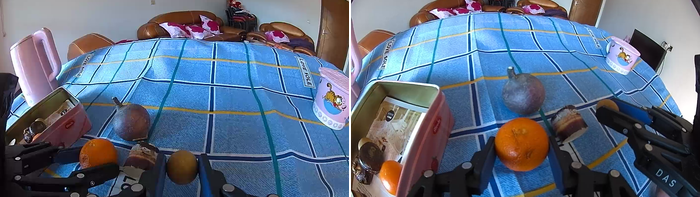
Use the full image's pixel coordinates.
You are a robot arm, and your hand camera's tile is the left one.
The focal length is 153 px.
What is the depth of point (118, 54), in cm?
38.1
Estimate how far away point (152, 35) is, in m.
2.066
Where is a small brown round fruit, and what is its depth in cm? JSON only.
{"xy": [181, 166], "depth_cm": 11.0}
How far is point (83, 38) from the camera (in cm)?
101.2
